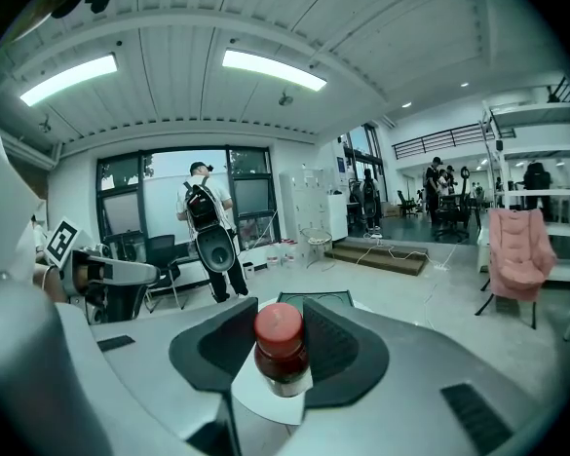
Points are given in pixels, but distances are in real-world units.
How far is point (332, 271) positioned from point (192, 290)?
2395mm

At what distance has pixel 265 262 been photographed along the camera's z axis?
114.40 inches

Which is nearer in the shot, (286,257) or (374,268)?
(374,268)

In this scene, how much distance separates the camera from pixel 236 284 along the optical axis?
1.729 meters

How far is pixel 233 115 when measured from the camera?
2205mm

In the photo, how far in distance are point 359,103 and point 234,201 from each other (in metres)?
3.155

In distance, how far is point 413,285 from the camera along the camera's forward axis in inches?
56.37

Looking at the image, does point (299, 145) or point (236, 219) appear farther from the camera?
point (299, 145)

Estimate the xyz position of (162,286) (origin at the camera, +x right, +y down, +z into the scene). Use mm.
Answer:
(-1501, 732, 1410)

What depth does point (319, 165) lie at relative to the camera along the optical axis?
3649mm

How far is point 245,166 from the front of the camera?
2996 mm

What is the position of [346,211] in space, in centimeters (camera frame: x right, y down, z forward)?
(147.5, -38.4, 337.0)

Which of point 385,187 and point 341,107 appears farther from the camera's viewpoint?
point 385,187

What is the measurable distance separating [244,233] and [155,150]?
246.7cm

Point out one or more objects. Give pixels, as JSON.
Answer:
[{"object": "box", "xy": [316, 297]}, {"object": "bottle", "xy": [282, 347]}]

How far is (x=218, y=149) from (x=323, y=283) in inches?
125.75

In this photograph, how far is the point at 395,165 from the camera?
17.865ft

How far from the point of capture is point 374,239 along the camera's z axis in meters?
2.709
